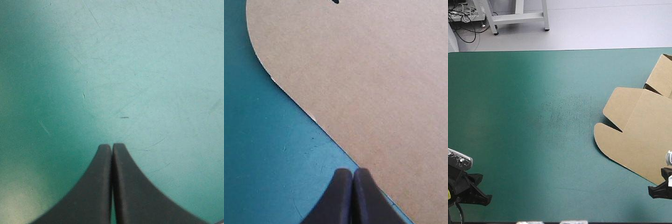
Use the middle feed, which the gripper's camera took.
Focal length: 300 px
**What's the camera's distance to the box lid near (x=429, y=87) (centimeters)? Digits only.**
28.7

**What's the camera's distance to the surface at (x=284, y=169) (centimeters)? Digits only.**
27.9

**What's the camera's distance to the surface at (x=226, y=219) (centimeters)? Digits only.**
26.8

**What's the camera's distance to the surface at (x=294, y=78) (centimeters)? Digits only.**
30.3

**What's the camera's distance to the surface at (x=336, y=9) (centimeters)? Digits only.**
32.1

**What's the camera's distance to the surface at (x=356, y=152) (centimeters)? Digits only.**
27.6

